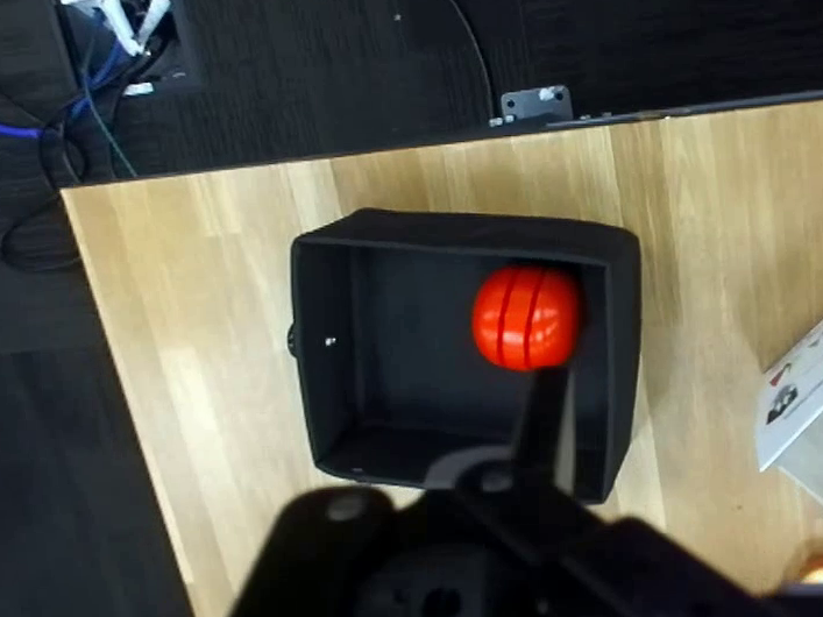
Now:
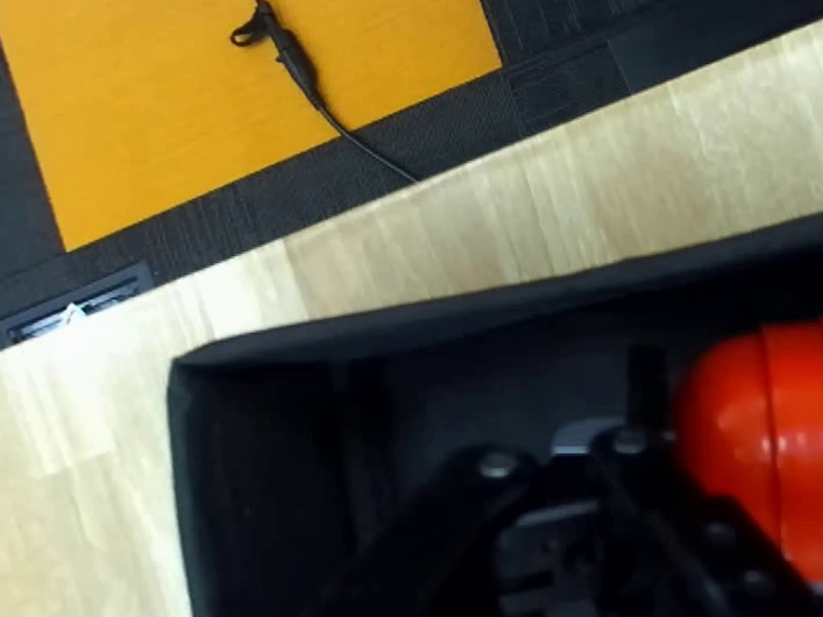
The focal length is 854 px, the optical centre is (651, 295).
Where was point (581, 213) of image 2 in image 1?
[465, 184]
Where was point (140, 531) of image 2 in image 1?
[251, 270]
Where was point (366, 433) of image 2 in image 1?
[358, 256]
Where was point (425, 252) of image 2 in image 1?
[394, 182]
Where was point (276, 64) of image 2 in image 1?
out of view
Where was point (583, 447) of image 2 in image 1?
on the gripper
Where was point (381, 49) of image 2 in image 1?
out of view
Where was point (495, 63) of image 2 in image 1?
out of view
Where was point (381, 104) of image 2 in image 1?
out of view
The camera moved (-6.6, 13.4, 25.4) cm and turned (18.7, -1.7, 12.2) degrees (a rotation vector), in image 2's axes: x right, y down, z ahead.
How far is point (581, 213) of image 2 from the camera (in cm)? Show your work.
Same point in image 1: (465, 184)
Lens distortion: small
With the camera's turn undone = (465, 184) rotated by (-18.7, 1.7, -12.2) degrees = (499, 503)
Shift in y = 503 − 213 = 290 px
Pixels from centre = 503 − 295 = 208 px
Depth = (focal length × move down − pixels from centre × move ahead) / shift = (854 × 13.4 − 208 × 25.4) / 290 = (11443.6 − 5283.2) / 290 = 6160.4 / 290 = 21.2 cm
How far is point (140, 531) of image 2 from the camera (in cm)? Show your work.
Same point in image 1: (251, 270)
Lens distortion: small
With the camera's turn undone = (251, 270) rotated by (-18.7, 1.7, -12.2) degrees = (293, 642)
Shift in x = 293 − 140 = 153 px
Pixels from centre = 293 − 651 = -358 px
Depth = (focal length × move right − pixels from centre × move ahead) / shift = (854 × (-6.6) − (-358) × 25.4) / 153 = (-5636.4 − (-9093.2)) / 153 = 3456.8 / 153 = 22.6 cm
